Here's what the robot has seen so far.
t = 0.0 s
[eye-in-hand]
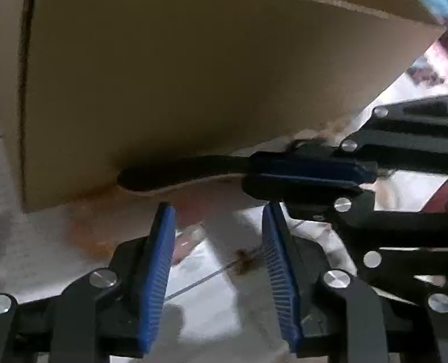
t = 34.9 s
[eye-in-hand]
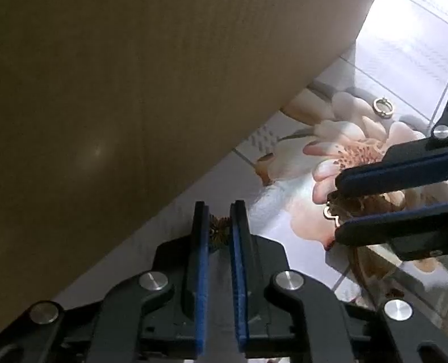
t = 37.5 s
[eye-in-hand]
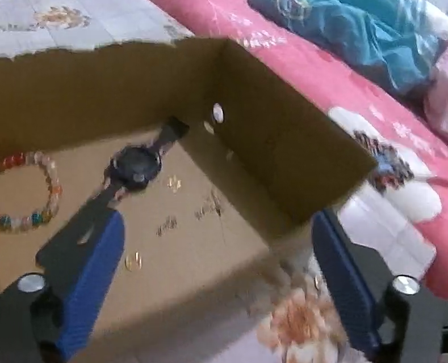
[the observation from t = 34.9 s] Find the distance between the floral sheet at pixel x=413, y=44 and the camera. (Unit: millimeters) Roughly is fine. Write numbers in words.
two hundred three millimetres
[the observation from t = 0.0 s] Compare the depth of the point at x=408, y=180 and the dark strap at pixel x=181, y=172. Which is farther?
the point at x=408, y=180
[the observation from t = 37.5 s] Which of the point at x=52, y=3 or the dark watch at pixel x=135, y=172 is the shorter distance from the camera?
the dark watch at pixel x=135, y=172
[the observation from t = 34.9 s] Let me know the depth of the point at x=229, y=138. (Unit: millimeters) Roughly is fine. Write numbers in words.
one hundred thirty-four millimetres
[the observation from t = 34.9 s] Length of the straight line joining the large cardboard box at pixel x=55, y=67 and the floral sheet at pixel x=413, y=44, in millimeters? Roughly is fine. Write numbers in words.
two hundred thirty-six millimetres
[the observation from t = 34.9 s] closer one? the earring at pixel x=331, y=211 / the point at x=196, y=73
the point at x=196, y=73
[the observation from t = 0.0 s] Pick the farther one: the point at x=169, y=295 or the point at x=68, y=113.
the point at x=169, y=295
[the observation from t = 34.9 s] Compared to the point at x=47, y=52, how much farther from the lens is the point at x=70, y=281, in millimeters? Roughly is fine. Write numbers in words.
sixty-nine millimetres
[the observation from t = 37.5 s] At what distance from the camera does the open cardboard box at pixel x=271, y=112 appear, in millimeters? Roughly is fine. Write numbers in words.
three hundred fifty-four millimetres
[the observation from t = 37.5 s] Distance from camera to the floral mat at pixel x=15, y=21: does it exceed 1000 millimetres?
no
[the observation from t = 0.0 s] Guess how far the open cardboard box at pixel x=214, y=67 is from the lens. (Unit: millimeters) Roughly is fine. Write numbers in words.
one hundred two millimetres
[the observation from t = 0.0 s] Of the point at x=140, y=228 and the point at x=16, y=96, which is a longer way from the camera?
the point at x=140, y=228
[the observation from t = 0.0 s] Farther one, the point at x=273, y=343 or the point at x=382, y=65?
the point at x=382, y=65
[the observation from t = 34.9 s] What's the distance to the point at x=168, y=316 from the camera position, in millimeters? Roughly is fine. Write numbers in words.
seventy-six millimetres
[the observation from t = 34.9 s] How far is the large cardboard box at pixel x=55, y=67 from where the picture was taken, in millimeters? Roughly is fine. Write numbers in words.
forty-four millimetres
